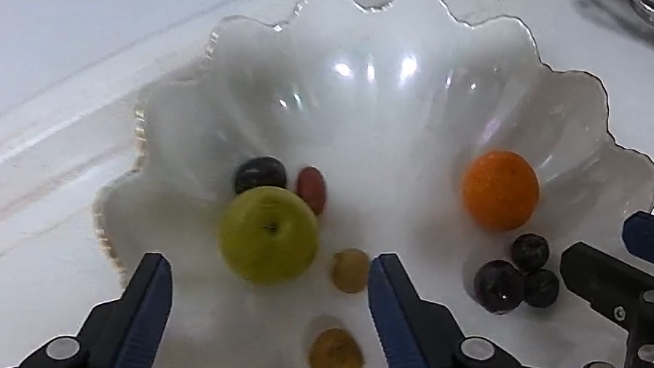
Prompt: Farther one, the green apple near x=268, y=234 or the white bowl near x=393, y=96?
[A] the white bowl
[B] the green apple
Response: A

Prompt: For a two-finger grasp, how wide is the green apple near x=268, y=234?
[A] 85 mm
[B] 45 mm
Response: B

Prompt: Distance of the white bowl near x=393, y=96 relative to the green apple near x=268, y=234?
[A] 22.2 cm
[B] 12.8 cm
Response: B

